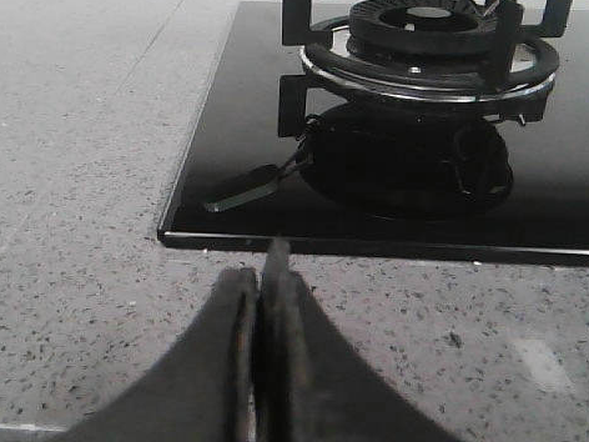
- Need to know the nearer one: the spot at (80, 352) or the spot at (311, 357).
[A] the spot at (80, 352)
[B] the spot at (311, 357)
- [B] the spot at (311, 357)
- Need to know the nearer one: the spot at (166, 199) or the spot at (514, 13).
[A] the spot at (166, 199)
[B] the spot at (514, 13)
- [A] the spot at (166, 199)
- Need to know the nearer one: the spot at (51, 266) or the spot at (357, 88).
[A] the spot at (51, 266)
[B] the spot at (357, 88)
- [A] the spot at (51, 266)
